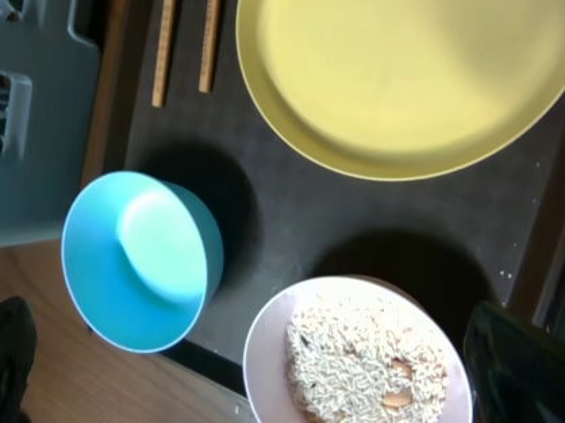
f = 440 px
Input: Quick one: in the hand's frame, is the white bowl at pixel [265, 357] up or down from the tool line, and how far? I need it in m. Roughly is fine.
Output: 0.15m down
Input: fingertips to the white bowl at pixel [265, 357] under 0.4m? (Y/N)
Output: Y
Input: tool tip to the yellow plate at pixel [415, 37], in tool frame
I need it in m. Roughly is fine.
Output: 0.10m right, 0.04m up and 0.19m forward
